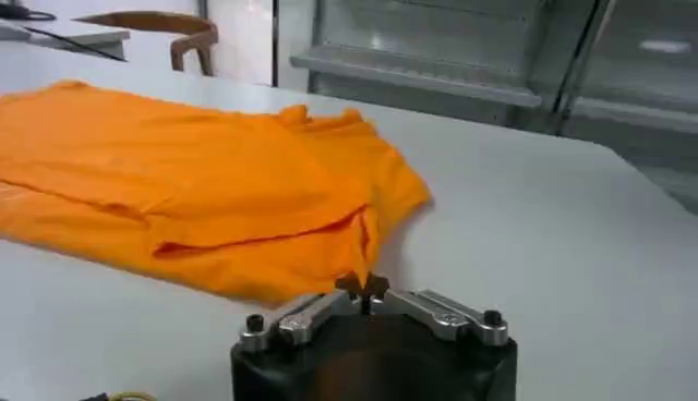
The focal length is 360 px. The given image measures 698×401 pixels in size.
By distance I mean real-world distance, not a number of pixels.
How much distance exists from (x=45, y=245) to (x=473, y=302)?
11.90 inches

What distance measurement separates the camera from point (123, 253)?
0.245 meters

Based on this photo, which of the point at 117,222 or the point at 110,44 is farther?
the point at 110,44

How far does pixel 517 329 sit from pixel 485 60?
1527mm

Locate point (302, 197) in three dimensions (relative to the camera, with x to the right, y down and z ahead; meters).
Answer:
(-0.045, -0.009, 0.320)

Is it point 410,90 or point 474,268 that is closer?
point 474,268

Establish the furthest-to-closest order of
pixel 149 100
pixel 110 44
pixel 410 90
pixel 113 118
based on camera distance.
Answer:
pixel 410 90, pixel 110 44, pixel 149 100, pixel 113 118

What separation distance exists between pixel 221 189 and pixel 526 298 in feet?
0.860

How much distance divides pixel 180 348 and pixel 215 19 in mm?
2128

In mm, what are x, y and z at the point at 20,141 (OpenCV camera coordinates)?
(-345, -69, 370)

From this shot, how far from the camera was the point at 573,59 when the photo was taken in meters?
1.076

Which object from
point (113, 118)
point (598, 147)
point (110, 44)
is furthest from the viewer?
point (110, 44)

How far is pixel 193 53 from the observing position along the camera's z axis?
197.4 cm

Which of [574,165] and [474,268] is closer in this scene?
[474,268]

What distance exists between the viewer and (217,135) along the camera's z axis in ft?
1.418

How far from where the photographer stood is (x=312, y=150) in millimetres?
418

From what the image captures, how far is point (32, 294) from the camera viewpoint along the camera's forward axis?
0.691 ft

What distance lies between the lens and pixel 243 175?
1.142 feet

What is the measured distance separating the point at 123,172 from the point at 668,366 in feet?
1.453

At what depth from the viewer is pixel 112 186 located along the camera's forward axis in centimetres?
31.0

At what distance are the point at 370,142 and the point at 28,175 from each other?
35.2cm

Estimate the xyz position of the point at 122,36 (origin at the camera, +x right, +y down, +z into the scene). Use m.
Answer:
(-0.663, -0.491, 1.028)

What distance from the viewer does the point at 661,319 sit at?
258 mm
